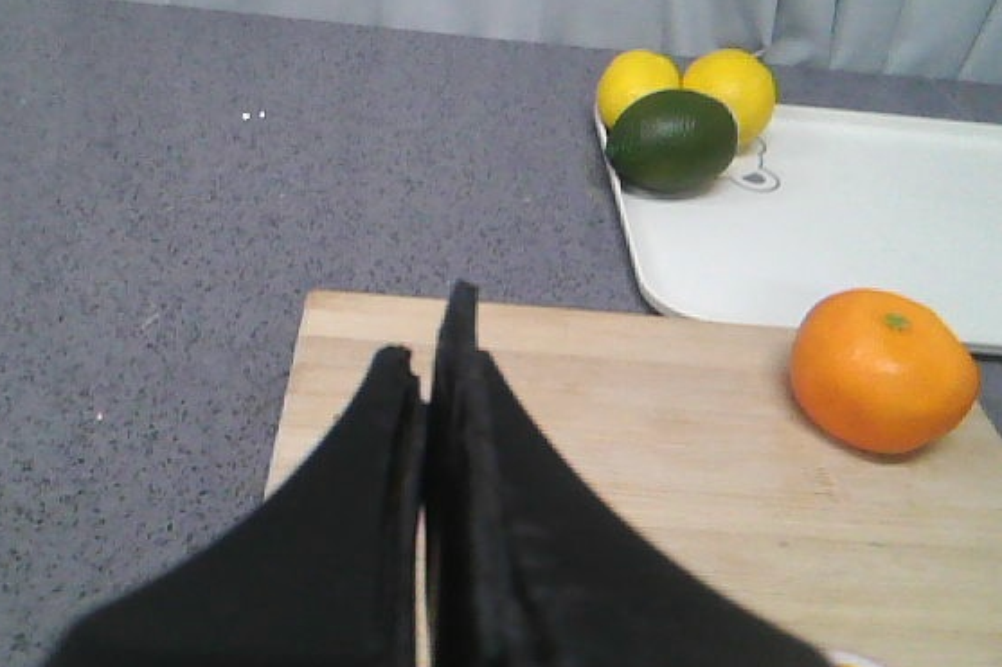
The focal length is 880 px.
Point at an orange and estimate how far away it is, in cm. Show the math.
Pixel: (885, 378)
Edge pixels: (822, 427), (936, 314)
Apparent span = sqrt((936 - 822)**2 + (427 - 314)**2) = 161 px
Physical span ~ 7.1 cm
Depth = focal length * physical span / apparent span = 880 * 7.1 / 161 = 38.8 cm
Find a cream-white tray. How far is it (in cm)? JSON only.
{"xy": [846, 198], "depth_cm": 60.0}
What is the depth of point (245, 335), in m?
0.44
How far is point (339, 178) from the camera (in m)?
0.57
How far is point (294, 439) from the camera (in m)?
0.37
